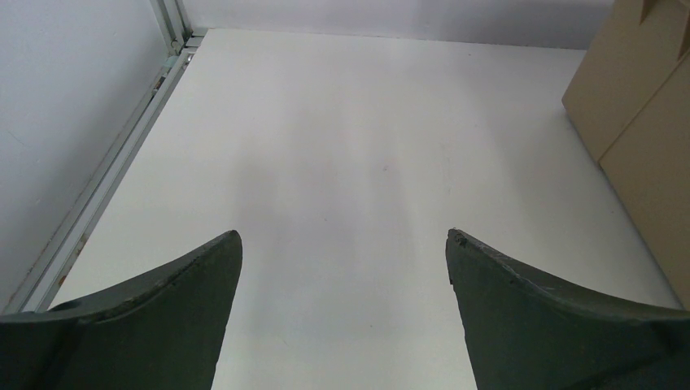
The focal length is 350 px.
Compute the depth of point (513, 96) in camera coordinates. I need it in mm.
About 416mm
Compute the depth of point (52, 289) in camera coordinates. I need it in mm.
About 266mm
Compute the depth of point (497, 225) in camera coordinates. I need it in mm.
About 299mm
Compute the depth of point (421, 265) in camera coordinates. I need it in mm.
About 273mm
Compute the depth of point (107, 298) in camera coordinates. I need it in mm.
About 78mm
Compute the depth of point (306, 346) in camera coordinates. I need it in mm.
About 232mm
